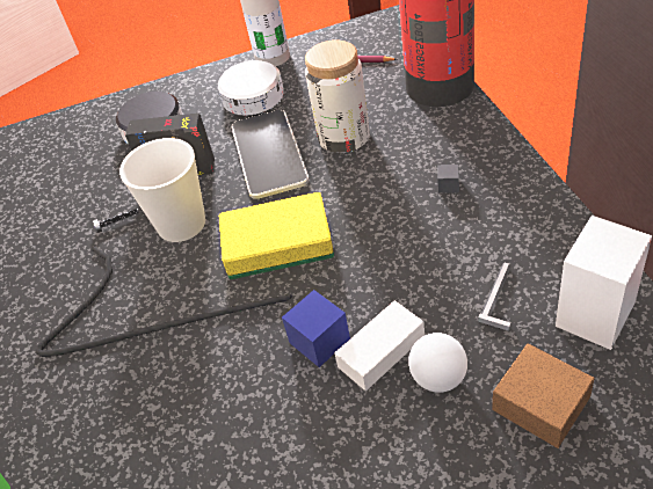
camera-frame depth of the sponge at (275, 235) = 30.2 inches
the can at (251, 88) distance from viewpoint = 37.2 inches
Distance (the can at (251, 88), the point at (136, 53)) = 70.4 inches
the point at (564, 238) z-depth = 29.5 inches
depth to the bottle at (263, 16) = 38.3 inches
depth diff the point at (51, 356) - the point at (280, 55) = -11.3 inches
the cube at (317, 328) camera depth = 26.2 inches
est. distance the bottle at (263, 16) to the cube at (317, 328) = 19.6 inches
